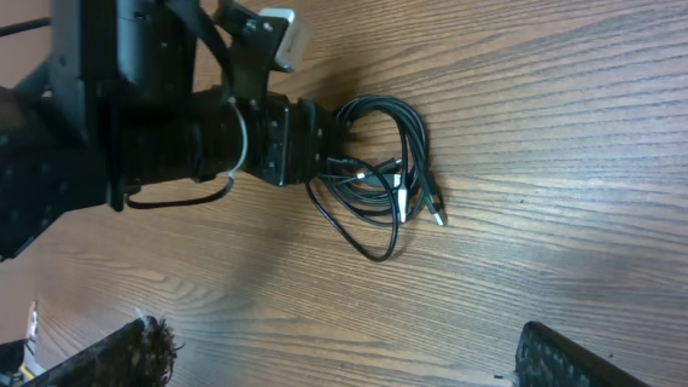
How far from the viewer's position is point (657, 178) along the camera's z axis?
0.866 feet

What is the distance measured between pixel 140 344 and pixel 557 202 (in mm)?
300

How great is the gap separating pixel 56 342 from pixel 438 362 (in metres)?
0.803

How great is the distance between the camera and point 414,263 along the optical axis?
361 mm

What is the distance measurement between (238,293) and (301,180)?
0.236m

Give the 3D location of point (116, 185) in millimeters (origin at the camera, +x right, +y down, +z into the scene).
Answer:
(-132, -5, 228)

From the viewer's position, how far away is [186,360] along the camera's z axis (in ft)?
1.785

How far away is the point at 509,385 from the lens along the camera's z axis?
0.312m

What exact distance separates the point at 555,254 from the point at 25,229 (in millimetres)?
341

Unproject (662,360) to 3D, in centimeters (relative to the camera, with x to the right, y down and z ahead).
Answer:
(21.5, 11.3, 25.9)

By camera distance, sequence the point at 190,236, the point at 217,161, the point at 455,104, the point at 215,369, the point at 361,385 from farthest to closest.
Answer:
the point at 190,236, the point at 215,369, the point at 361,385, the point at 455,104, the point at 217,161

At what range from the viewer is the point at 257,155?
30.5 cm

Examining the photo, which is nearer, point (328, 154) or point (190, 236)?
point (328, 154)

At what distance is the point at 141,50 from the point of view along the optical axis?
0.210 meters

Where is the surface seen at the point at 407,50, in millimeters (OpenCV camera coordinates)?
(60, -136, 373)

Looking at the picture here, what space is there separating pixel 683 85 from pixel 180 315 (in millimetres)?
599

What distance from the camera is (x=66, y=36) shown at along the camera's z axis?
20.1cm

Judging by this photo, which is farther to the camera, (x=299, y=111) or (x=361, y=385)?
(x=361, y=385)

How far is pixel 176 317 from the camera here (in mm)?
560

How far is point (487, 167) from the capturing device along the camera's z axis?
1.076 feet

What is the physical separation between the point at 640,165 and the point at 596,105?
0.170 feet

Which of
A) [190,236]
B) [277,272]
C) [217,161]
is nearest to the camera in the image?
[217,161]
